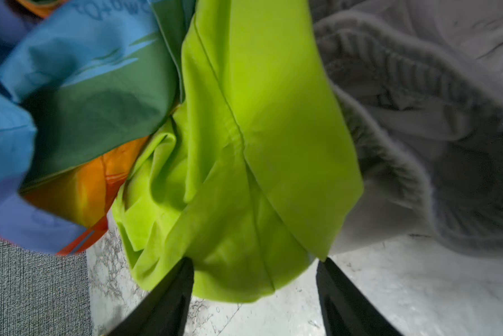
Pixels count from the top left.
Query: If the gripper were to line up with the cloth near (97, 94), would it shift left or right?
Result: left
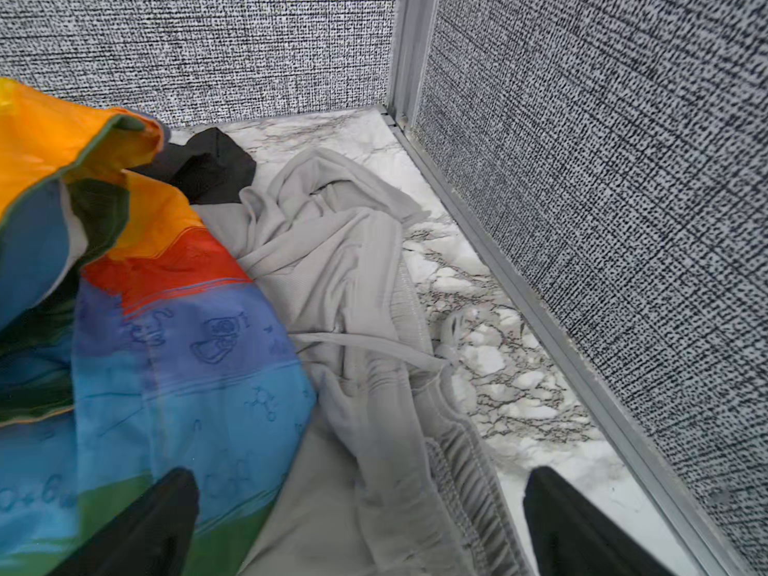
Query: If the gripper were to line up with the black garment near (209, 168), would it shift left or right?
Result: left
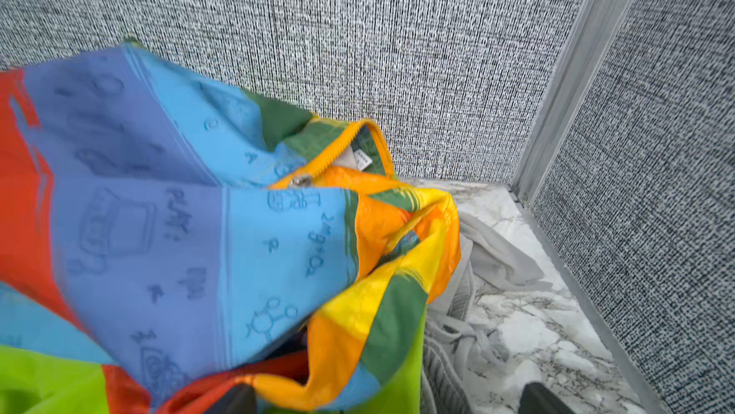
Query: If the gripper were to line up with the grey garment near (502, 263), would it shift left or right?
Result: right
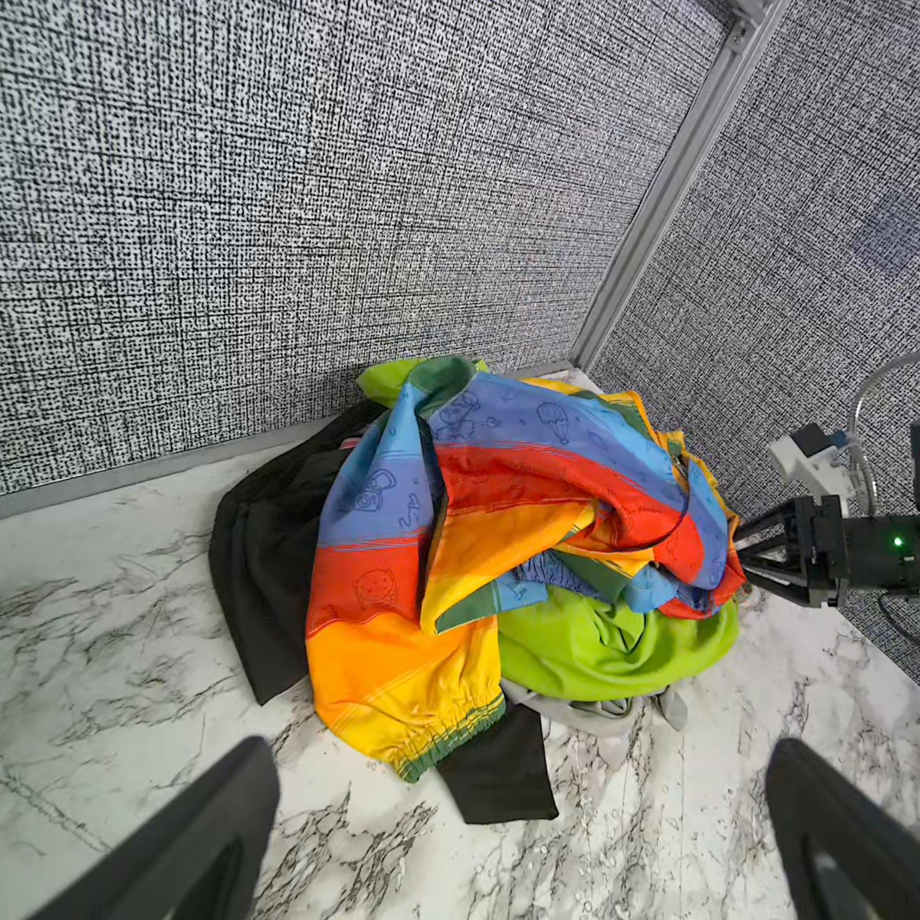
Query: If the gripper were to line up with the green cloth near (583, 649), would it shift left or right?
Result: right
